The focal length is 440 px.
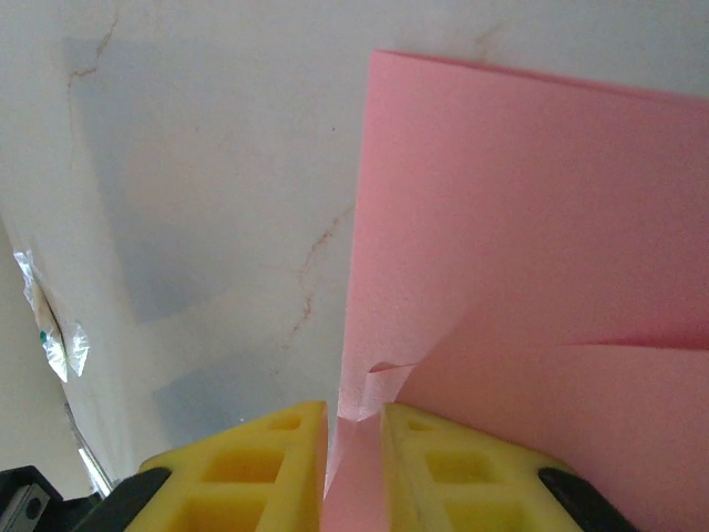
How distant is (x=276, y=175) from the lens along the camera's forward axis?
0.319ft

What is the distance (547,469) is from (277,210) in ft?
0.24

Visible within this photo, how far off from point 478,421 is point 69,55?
0.20 meters

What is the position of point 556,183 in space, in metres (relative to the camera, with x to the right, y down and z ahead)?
(0.026, -0.011, 0.055)

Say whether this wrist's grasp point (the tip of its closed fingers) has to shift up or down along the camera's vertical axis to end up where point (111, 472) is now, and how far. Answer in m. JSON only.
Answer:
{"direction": "down", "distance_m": 0.205}

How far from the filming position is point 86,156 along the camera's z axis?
0.20 metres

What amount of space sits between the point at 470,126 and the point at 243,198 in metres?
0.07

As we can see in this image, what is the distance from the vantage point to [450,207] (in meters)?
0.07

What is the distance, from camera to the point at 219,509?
0.195ft

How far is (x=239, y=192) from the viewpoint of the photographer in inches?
4.34

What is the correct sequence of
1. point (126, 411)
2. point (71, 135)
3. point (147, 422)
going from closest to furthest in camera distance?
point (71, 135) < point (147, 422) < point (126, 411)

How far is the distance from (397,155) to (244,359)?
9.3 centimetres

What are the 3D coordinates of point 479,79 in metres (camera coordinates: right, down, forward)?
(0.017, -0.025, 0.058)

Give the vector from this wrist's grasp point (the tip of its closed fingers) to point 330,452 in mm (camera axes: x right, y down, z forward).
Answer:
(-7, 16, 22)

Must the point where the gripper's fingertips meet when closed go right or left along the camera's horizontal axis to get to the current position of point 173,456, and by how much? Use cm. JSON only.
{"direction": "left", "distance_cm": 2.9}

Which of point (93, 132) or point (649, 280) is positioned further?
point (93, 132)

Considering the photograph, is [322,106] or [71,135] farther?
[71,135]

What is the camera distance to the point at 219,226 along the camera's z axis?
124 mm

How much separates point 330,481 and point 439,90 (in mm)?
104

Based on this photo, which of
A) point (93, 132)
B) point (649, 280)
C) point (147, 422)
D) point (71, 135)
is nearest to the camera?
point (649, 280)

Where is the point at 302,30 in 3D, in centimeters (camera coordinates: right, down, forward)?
(-0.9, -4.3, 7.8)

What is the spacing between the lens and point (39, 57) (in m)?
0.20

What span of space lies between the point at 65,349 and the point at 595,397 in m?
0.51

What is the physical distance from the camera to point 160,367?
21.2cm

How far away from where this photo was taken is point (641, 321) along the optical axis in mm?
53

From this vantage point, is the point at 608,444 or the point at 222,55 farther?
the point at 222,55

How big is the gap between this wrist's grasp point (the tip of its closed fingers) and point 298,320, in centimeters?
2.9
